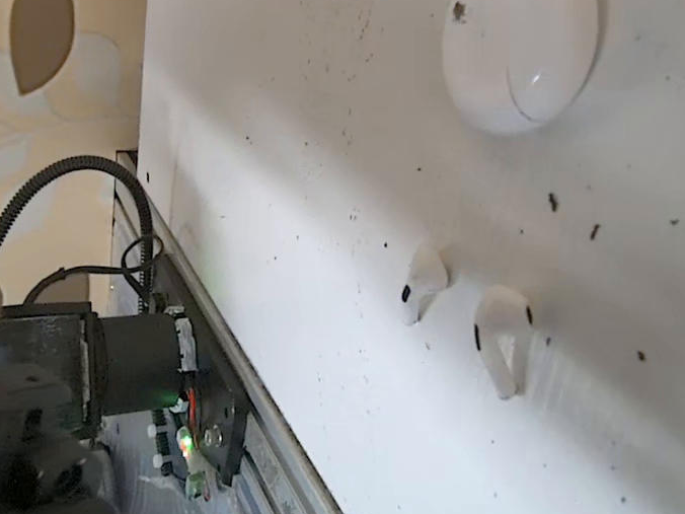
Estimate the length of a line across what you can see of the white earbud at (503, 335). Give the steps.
True span ≈ 3.2 cm
Edges: (503, 287), (503, 398)
Span in pixels = 398 − 287 = 111 px
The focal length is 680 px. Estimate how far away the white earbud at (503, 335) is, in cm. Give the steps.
Distance = focal length × true span ÷ span in pixels = 680 × 3.2 ÷ 111 = 19.6 cm
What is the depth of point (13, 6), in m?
0.635
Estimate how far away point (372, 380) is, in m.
0.282
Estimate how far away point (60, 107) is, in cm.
68.7
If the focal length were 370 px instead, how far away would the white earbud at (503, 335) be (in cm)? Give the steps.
Distance = focal length × true span ÷ span in pixels = 370 × 3.2 ÷ 111 = 10.7 cm
